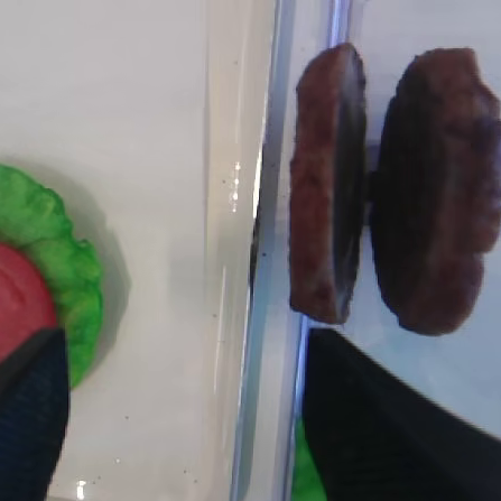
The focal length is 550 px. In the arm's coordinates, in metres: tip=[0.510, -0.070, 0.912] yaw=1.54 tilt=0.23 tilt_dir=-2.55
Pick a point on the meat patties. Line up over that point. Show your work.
Meat patties: pixel (391, 191)
Where the gripper would land: (221, 254)
Gap right in the picture ≈ 0.062 m
Gap up in the picture ≈ 0.033 m
Picture right, in the arm's axes = (cos(yaw), sin(yaw)) = (cos(1.54), sin(1.54)) = (0.031, 1.000)
Picture up, in the arm's axes = (-sin(yaw), cos(yaw)) = (-1.000, 0.031)
Move = gap right · picture right + gap up · picture up = 0.062 · (0.031, 1.000) + 0.033 · (-1.000, 0.031) = (-0.031, 0.063) m
New position = tip + move = (0.510, -0.070) + (-0.031, 0.063) = (0.479, -0.007) m
Distance to move = √((-0.031)² + 0.063²) = 0.070 m
Lined up already (within 0.02 m)? 0.070 ≥ 0.02, so no
